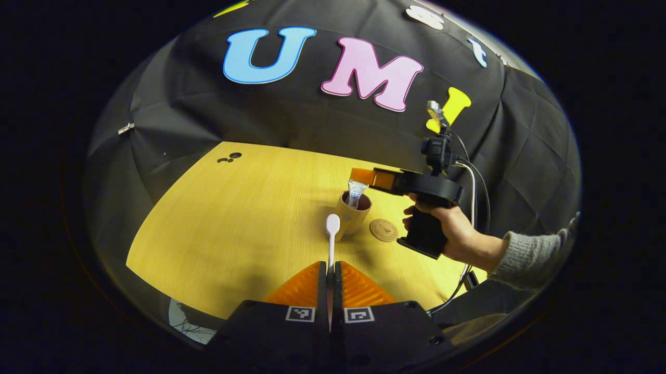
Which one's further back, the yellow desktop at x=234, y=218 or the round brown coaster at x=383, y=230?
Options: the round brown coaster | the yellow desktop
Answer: the round brown coaster
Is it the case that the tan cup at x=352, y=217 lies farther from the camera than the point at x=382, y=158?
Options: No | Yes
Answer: No
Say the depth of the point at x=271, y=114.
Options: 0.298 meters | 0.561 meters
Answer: 0.561 meters
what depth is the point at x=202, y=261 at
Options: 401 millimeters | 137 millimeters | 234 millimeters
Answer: 234 millimeters
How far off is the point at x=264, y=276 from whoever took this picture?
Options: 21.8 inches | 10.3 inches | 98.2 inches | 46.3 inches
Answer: 10.3 inches
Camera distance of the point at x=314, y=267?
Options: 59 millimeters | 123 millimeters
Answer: 123 millimeters
